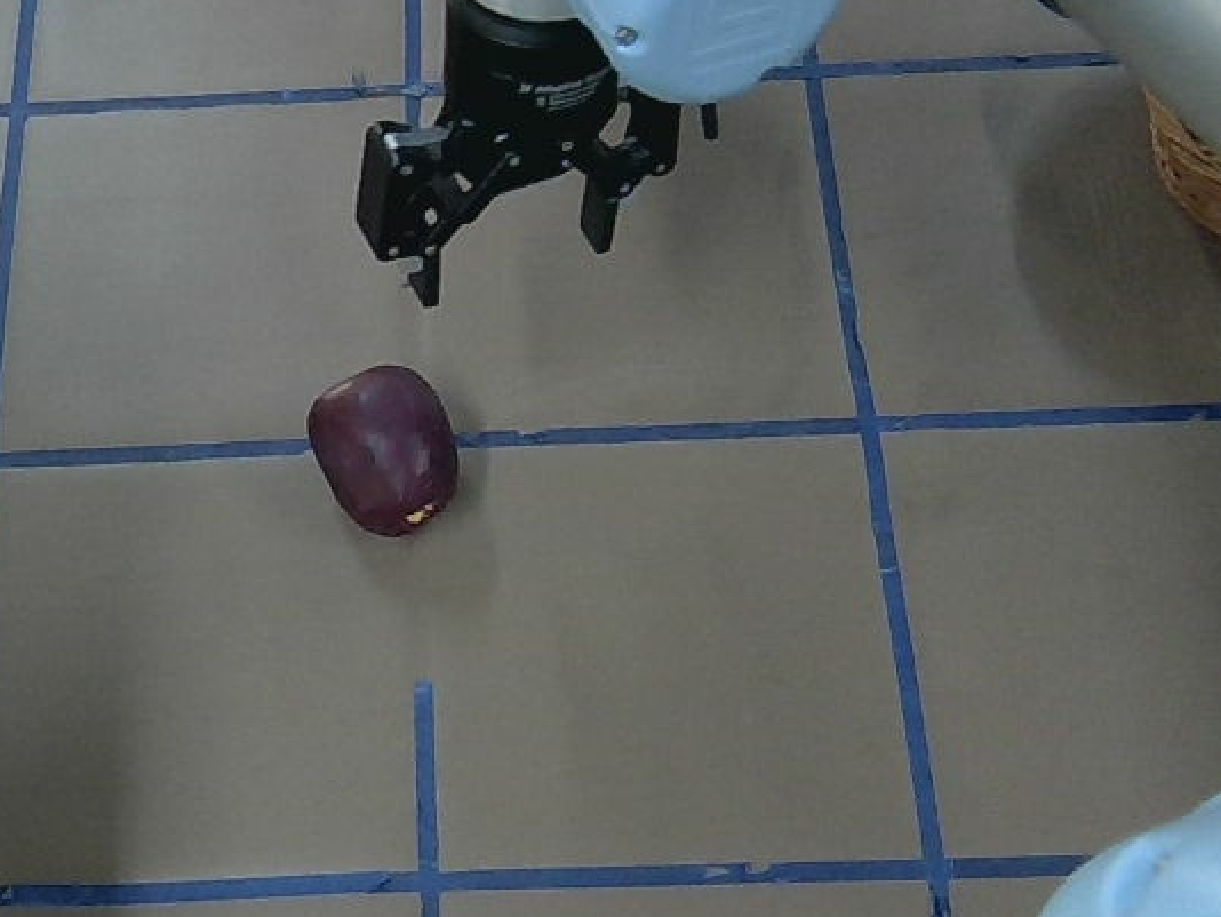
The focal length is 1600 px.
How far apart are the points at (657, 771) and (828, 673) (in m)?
0.104
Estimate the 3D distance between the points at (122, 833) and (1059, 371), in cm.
56.0
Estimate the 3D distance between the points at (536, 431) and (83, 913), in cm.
34.8
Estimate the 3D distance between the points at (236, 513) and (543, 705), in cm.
19.6
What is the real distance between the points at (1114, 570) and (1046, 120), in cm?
28.4
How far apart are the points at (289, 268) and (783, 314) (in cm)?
28.5
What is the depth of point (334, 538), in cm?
86.3
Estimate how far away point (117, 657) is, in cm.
84.1
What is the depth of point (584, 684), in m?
0.826
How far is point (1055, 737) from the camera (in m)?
0.798
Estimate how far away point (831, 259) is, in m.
0.916
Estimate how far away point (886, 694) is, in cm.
81.1
